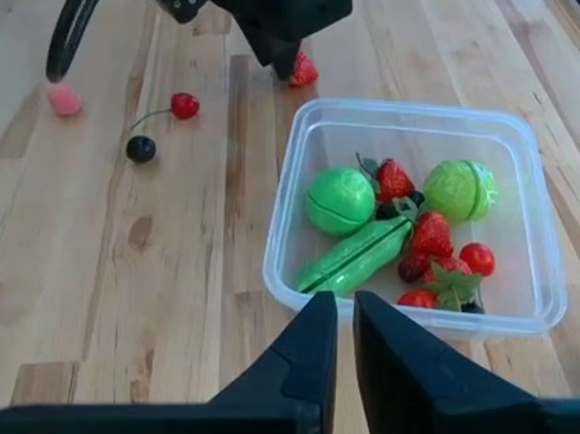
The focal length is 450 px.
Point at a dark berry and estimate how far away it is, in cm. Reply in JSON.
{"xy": [140, 146], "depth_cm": 39.1}
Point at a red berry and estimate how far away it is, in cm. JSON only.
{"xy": [183, 101], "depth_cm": 42.2}
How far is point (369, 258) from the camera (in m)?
0.33
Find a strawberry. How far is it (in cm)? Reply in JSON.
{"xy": [430, 239], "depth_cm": 33.3}
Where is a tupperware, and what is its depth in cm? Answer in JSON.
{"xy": [415, 133], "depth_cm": 39.8}
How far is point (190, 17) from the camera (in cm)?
31.3
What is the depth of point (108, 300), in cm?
32.4
